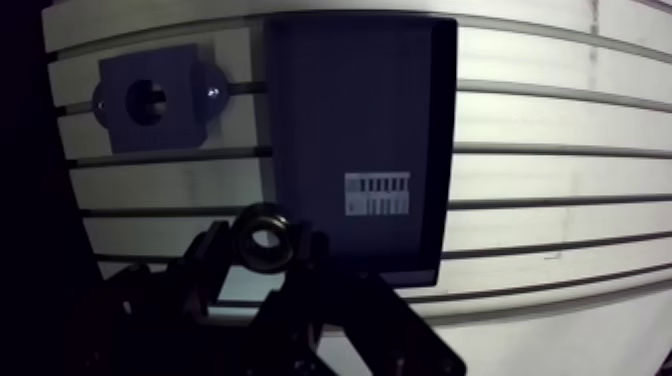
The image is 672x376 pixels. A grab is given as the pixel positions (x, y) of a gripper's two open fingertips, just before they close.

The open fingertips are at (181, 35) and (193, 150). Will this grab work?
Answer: Yes

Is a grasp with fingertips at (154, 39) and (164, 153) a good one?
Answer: Yes

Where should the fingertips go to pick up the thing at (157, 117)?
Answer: [[163, 37], [175, 151]]

